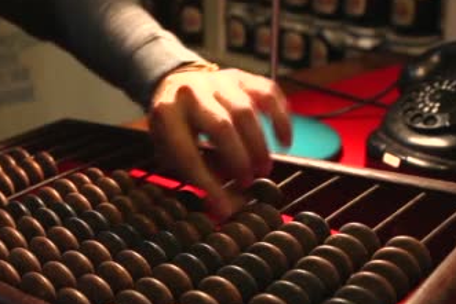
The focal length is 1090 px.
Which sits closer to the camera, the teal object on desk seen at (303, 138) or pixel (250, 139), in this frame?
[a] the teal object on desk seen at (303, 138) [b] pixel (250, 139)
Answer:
b
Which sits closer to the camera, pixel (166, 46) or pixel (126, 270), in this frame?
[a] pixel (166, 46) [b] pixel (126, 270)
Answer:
b
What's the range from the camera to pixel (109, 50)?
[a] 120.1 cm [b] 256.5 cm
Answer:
a
